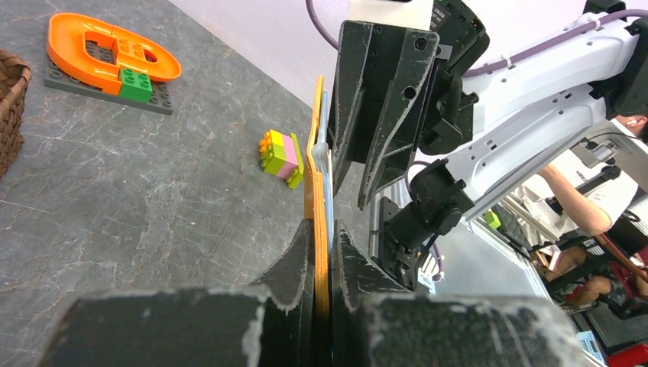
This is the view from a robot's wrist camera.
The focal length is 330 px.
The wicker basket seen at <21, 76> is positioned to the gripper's left.
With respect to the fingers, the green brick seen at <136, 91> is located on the left.
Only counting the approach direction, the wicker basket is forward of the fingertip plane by 13.8 centimeters.
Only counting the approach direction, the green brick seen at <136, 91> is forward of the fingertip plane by 24.6 centimeters.
